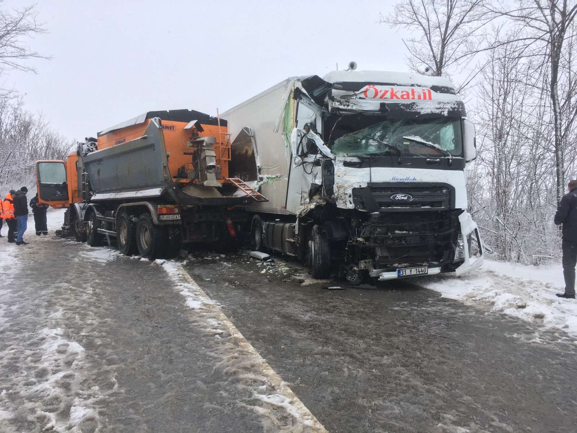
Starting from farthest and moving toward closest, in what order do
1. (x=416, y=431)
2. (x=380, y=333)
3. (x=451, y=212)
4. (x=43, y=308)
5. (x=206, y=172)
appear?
1. (x=206, y=172)
2. (x=451, y=212)
3. (x=43, y=308)
4. (x=380, y=333)
5. (x=416, y=431)

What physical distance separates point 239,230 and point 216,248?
0.92 metres

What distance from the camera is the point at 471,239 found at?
6.91 m

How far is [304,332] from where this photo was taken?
4656 mm

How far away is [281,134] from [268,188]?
4.86 feet

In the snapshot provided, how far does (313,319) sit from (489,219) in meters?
9.63

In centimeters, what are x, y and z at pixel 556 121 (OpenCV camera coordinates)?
(602, -215, 943)

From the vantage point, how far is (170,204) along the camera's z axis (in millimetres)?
9586

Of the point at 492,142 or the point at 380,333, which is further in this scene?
the point at 492,142

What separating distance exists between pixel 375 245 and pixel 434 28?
10851 mm

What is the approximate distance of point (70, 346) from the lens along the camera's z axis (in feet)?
13.6

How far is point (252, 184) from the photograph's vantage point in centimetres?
1004

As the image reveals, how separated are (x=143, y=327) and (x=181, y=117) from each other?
21.0 feet

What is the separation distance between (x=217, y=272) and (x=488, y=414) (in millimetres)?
6089

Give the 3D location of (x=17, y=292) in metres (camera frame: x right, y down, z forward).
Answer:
(-4.25, 1.19, 6.56)

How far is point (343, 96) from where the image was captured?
668cm

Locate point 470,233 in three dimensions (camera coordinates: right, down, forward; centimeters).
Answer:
(294, 28, 675)

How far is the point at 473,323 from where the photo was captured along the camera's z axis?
4922 mm

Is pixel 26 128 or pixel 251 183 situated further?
pixel 26 128

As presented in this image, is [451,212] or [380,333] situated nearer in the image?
[380,333]

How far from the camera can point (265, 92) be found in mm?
9125

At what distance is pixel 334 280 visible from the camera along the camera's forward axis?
7.38 m

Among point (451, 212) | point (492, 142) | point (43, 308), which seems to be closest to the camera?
point (43, 308)
